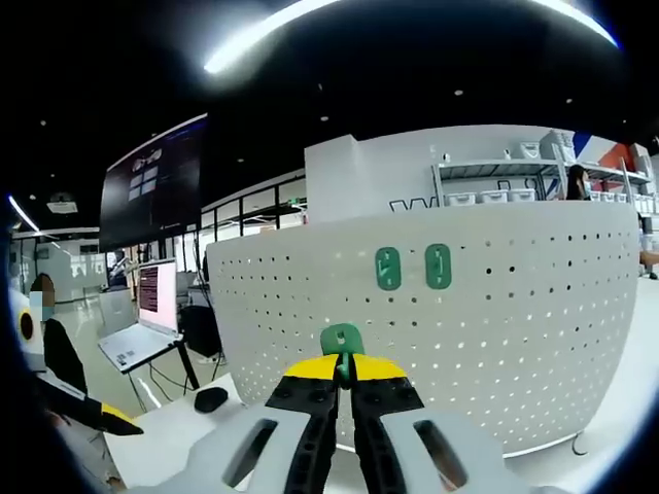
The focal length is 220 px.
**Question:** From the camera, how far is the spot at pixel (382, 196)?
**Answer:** The spot at pixel (382, 196) lies at roughly 2.67 m from the camera.

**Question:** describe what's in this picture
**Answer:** A wide-angle view of a gripper with yellow-tipped fingers holding a green piece in front of a white pegboard with two more green pieces on it, with a laptop on a stand to the left and storage shelves behind.

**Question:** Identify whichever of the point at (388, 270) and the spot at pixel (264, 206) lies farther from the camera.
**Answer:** Measured from the camera, the farther of the point at (388, 270) and the spot at pixel (264, 206) is the spot at pixel (264, 206).

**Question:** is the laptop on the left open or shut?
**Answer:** open, with the screen on

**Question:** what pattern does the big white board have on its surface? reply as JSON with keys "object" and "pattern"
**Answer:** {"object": "white board", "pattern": "rows of small round holes"}

